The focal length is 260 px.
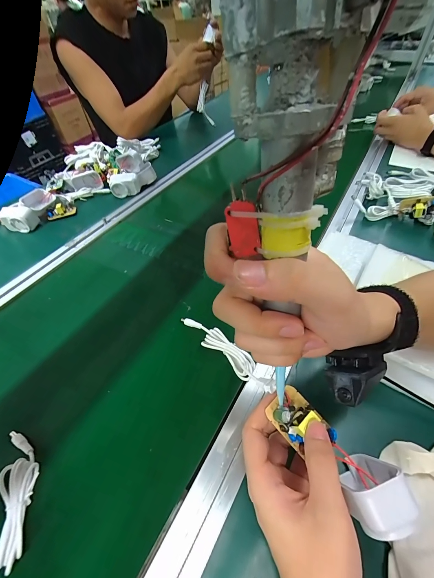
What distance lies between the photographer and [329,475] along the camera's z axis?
0.174m

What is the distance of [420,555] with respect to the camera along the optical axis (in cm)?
18.7

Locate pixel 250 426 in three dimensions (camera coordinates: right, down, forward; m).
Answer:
(0.029, 0.120, 0.220)

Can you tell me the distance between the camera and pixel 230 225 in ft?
0.448

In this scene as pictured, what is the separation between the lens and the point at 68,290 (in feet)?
1.584

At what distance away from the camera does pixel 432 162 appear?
66.4 cm

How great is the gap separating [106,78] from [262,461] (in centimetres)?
111.5

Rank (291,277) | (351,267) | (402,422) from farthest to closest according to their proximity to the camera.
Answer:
1. (351,267)
2. (402,422)
3. (291,277)

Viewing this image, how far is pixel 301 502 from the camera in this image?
18.1cm

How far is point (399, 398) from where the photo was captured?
29.0cm

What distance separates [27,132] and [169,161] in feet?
6.799

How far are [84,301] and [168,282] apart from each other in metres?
0.171

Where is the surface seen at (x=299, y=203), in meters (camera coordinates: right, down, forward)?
(0.038, -0.039, 0.117)

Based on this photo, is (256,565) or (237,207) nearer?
(237,207)

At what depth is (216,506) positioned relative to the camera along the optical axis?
0.235m

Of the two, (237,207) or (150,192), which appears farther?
(150,192)

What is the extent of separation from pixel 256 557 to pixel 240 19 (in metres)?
0.339

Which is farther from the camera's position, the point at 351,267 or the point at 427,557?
the point at 351,267

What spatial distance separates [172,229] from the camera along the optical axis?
1.781 feet

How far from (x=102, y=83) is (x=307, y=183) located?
1041 mm

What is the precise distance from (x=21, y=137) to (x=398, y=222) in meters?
2.742

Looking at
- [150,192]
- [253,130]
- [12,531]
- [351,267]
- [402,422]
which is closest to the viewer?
[253,130]

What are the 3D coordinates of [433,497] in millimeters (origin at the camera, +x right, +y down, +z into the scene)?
(181, 175, 211)
